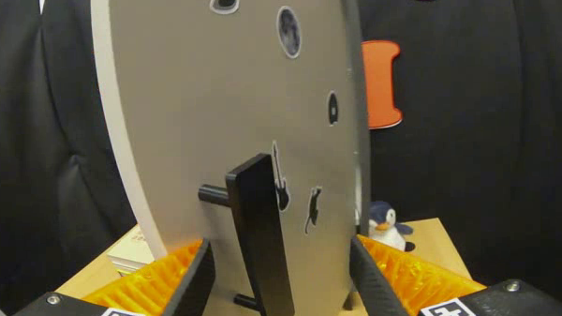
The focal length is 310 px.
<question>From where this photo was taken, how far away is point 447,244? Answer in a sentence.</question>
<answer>Point 447,244 appears at a camera distance of 70.1 centimetres.</answer>
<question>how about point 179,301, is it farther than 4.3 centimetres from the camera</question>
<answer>Yes</answer>
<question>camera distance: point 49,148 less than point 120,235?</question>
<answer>Yes</answer>
